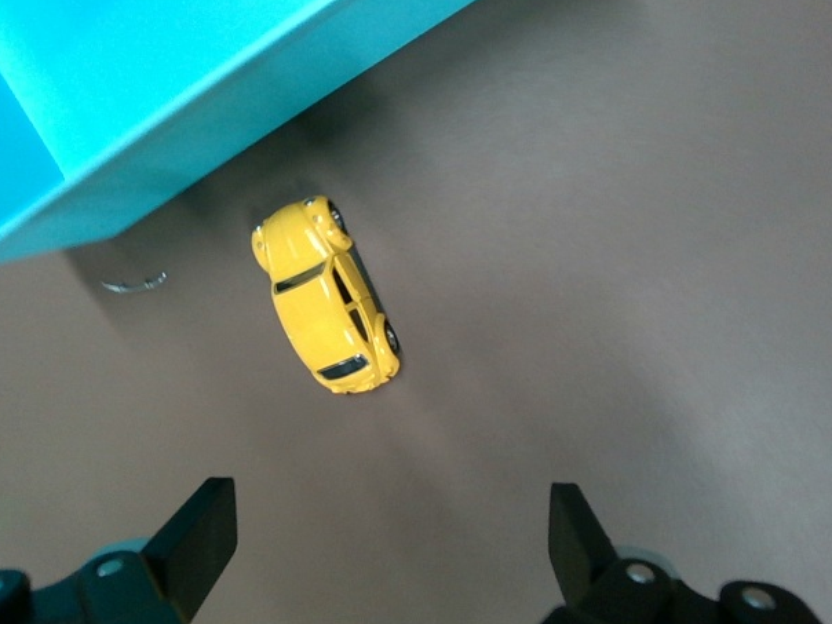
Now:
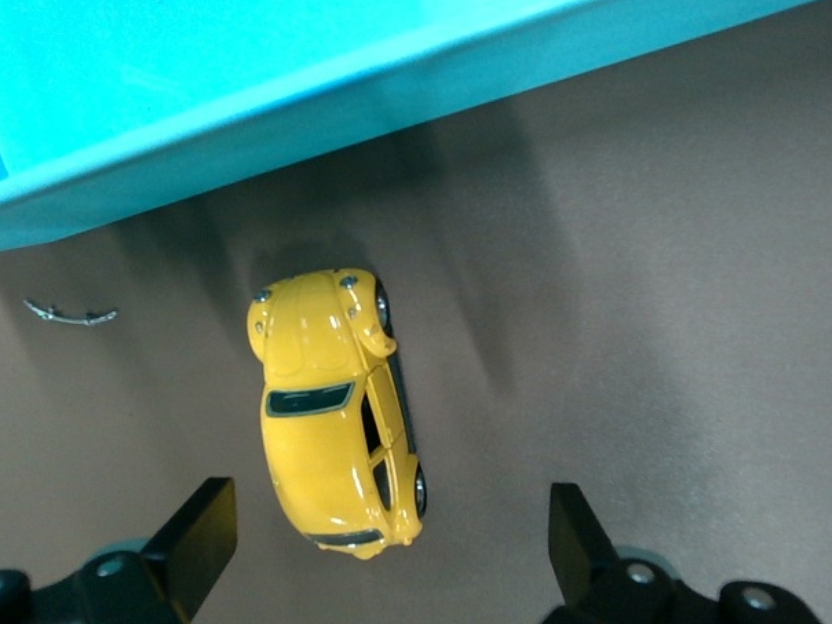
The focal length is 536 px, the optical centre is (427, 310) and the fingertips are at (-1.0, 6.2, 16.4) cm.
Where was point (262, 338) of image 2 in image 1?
[263, 251]
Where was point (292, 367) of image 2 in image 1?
[285, 263]
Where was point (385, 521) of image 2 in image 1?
[365, 347]
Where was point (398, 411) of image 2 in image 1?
[363, 283]
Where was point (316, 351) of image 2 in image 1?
[297, 249]
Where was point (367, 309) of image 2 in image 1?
[325, 217]
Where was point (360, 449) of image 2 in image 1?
[337, 298]
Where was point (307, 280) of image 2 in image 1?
[284, 209]
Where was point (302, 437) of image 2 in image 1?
[298, 300]
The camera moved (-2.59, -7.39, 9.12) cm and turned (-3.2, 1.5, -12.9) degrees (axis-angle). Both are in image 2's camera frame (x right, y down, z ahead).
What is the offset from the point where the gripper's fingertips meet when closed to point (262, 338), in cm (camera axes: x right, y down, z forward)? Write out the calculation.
In image 1: (263, 251)
Lens distortion: small
Corrected for the turn = (263, 251) rotated by (3.2, -1.5, 12.9) degrees = (267, 183)
Shift in y = 183 - 338 = -155 px
Pixels from centre = 183 - 310 = -127 px
Depth = (focal length * move down - pixels from centre * move ahead) / shift = (536 * (-7.39) - (-127) * 9.12) / (-155) = (-3961.04 - (-1158.24)) / (-155) = -2802.8 / (-155) = 18.1 cm
Right of the camera = (x - centre x) * depth / focal length = (262 - 427) * 18.1 / 536 = -5.6 cm
Down from the camera = (y - centre y) * depth / focal length = (338 - 310) * 18.1 / 536 = 0.9 cm
Offset = (right, down, depth) - fingertips = (-5.6, 0.9, 18.1) - (-1.0, 6.2, 16.4) = (-4.6, -5.3, 1.7) cm
Between the fingers? no
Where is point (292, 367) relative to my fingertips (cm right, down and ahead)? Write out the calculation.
In image 1: (285, 263)
Lens distortion: small
Corrected for the turn = (285, 263) rotated by (3.2, -1.5, 12.9) degrees = (286, 200)
Shift in y = 200 - 367 = -167 px
Pixels from centre = 200 - 310 = -110 px
Depth = (focal length * move down - pixels from centre * move ahead) / shift = (536 * (-7.39) - (-110) * 9.12) / (-167) = (-3961.04 - (-1003.2)) / (-167) = -2957.84 / (-167) = 17.7 cm
Right of the camera = (x - centre x) * depth / focal length = (292 - 427) * 17.7 / 536 = -4.5 cm
Down from the camera = (y - centre y) * depth / focal length = (367 - 310) * 17.7 / 536 = 1.9 cm
Offset = (right, down, depth) - fingertips = (-4.5, 1.9, 17.7) - (-1.0, 6.2, 16.4) = (-3.5, -4.3, 1.3) cm
Between the fingers? no
